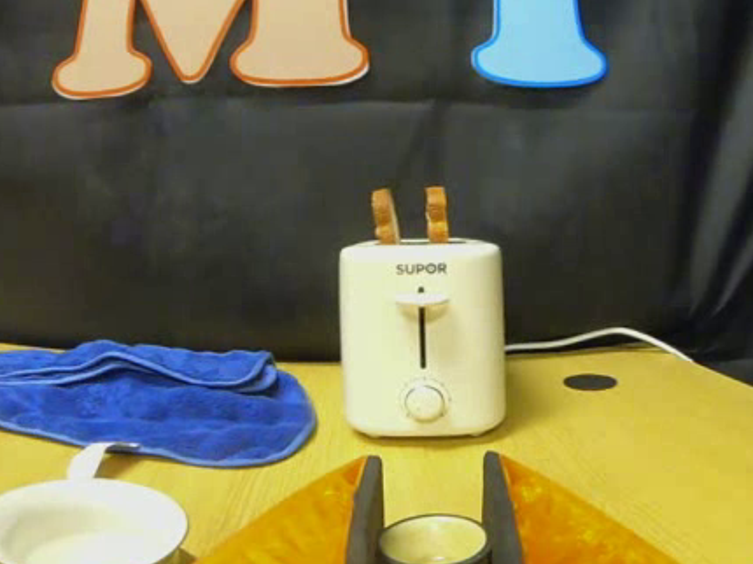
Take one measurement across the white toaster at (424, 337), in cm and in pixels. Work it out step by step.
Real size ≈ 13.7 cm
Endpoints: (340, 340), (503, 336)
Size in the image = √((503 − 340)² + (340 − 336)²) = 163 px
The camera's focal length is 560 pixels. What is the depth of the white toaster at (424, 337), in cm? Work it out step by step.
Depth = focal length × real size ÷ size in the image = 560 × 13.7 ÷ 163 = 47.1 cm
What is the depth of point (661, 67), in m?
0.691
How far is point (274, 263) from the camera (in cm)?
67.9
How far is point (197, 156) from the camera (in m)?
0.649
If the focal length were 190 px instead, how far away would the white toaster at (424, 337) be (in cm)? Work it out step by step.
Depth = focal length × real size ÷ size in the image = 190 × 13.7 ÷ 163 = 16.0 cm
